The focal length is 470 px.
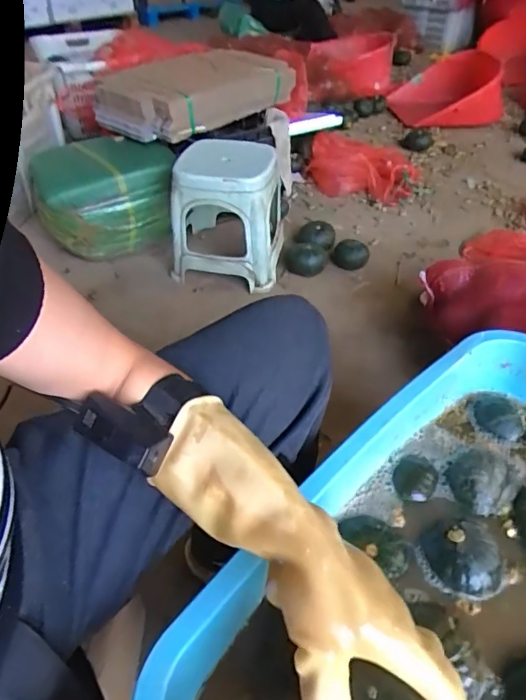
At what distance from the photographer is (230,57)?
1.480m

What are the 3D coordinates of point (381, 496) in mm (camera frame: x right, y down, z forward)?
(132, 163, 526)

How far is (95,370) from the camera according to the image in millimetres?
346

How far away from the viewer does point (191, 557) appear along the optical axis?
688 mm

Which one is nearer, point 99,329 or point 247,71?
point 99,329

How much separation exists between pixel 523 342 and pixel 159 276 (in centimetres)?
91.8

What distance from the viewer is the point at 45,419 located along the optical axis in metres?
0.451

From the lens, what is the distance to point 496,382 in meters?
0.626

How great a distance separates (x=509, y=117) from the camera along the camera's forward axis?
6.686ft

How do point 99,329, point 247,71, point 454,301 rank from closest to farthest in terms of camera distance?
point 99,329
point 454,301
point 247,71

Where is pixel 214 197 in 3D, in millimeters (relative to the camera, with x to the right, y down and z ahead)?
(-111, -347, 1077)

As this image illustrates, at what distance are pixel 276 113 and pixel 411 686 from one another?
143.5cm

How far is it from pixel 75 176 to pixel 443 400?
1.102 metres

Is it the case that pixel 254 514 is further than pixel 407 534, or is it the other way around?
pixel 407 534

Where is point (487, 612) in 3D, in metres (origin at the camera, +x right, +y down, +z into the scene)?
(0.210, 0.245, 0.442)

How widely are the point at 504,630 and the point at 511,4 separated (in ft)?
8.976

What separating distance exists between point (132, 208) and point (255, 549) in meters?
1.098

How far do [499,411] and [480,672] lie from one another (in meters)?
0.292

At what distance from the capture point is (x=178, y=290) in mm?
1244

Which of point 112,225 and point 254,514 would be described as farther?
point 112,225

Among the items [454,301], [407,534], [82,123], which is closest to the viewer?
[407,534]

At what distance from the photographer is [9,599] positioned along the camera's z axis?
310 millimetres

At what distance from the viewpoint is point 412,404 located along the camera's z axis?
556mm
